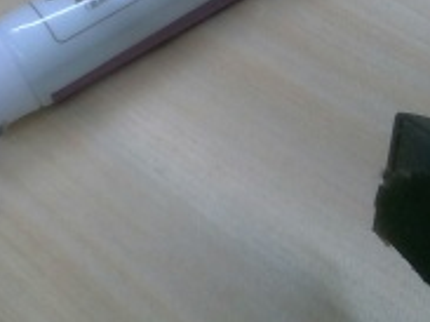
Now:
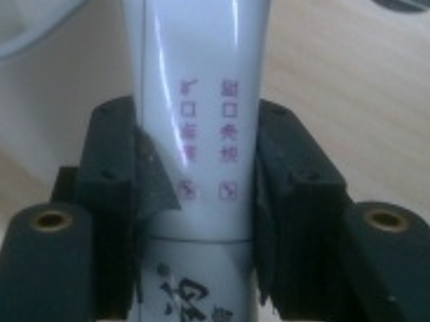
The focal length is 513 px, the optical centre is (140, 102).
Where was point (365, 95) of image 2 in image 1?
out of view
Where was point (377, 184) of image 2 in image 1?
out of view
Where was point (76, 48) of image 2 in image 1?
out of view
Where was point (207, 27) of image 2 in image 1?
out of view
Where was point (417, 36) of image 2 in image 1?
out of view
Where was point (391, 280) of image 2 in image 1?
on the gripper
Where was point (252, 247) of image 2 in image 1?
on the gripper
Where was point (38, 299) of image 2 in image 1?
on the gripper
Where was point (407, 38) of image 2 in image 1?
out of view
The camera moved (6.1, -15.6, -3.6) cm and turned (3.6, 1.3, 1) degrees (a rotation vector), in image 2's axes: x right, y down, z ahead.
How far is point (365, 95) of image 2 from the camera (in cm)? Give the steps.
Match in image 1: out of view, so can't triangulate
Estimated depth ≈ 28.6 cm
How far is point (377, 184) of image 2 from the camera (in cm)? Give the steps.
Match in image 1: out of view, so can't triangulate
Estimated depth ≈ 25.6 cm
